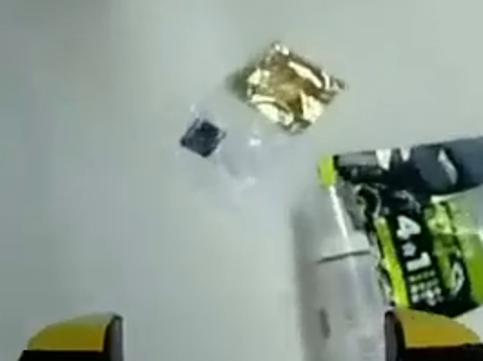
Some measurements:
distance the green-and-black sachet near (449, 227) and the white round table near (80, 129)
24.7 centimeters
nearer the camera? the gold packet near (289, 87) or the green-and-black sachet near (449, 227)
the green-and-black sachet
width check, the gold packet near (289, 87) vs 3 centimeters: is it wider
yep
